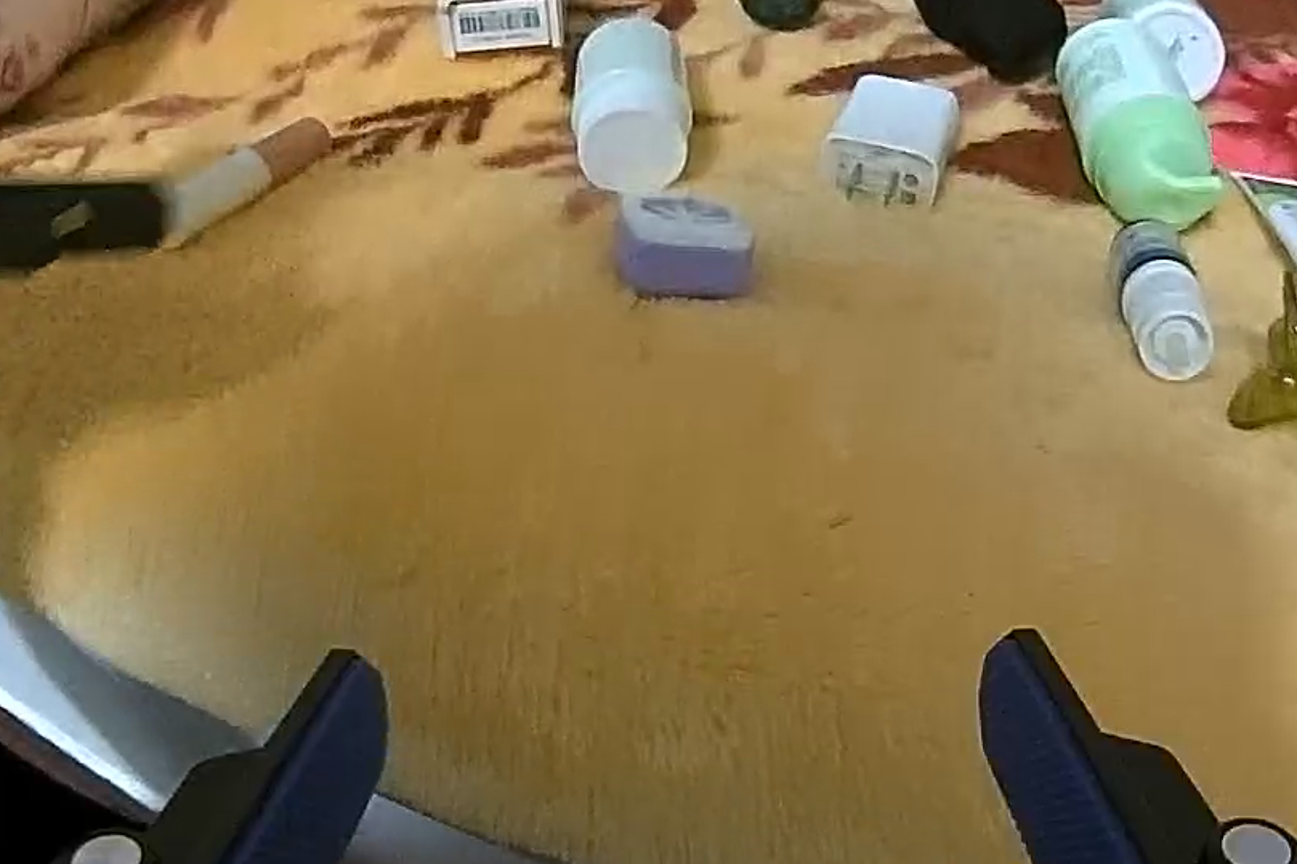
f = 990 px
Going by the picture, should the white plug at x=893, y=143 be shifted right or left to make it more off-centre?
right

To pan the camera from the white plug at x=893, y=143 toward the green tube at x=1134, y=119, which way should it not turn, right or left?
left

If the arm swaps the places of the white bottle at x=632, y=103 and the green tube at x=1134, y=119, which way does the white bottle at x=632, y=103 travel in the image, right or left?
right

